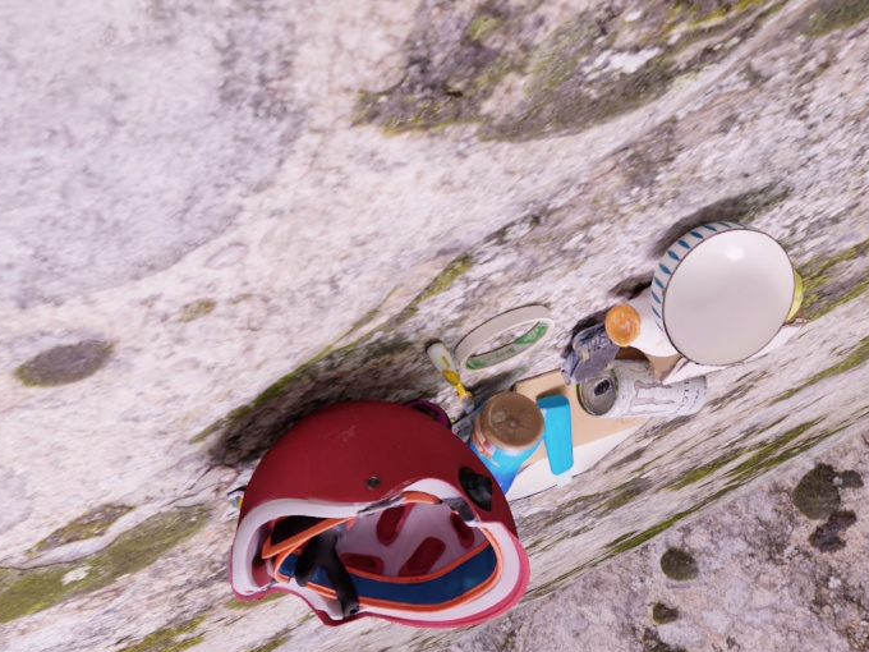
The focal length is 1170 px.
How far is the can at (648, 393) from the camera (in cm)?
118.3
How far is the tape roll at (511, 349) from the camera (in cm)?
96.3
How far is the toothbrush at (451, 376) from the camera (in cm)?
99.7
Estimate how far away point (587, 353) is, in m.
1.059
